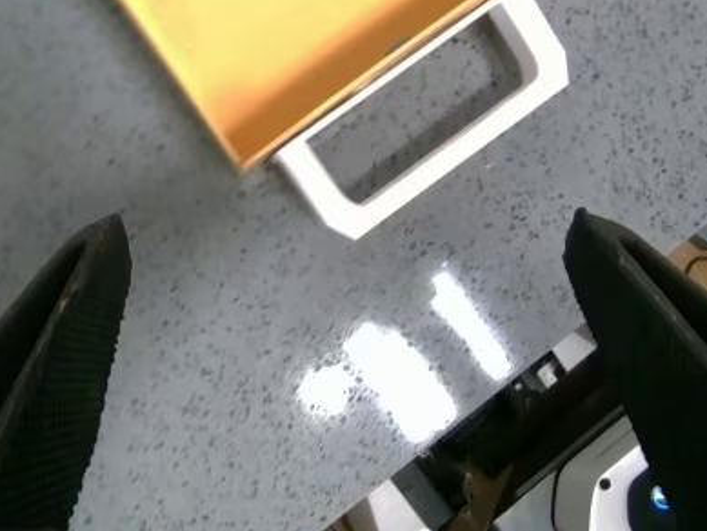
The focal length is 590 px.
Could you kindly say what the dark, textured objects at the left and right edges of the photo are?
They appear to be the fingers of the gripper.

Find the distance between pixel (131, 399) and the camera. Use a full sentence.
The estimated depth of pixel (131, 399) from the camera is 297 millimeters.

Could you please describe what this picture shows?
A speckled grey surface is seen from above between two dark gripper fingers, with part of an orange container with a white handle at the top and some equipment beyond the surface's edge at the lower right.

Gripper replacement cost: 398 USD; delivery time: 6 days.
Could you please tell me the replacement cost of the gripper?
It is 398 USD.

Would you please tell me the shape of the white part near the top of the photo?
It is an open, angular loop with cut-off corners.

